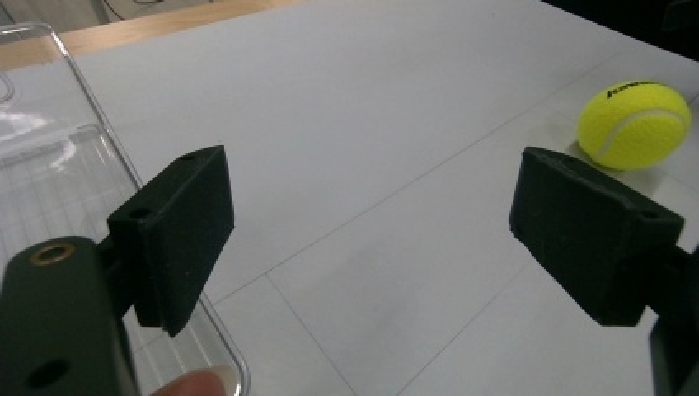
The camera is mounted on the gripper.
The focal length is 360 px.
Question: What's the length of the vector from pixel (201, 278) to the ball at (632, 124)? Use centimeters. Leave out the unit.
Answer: 29.2

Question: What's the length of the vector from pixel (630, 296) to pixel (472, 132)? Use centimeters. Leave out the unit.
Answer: 24.9

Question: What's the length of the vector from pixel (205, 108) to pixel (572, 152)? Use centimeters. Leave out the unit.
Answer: 30.9

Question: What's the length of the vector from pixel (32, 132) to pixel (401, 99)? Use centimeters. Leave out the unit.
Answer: 28.6

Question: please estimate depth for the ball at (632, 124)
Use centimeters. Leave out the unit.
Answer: 24.7

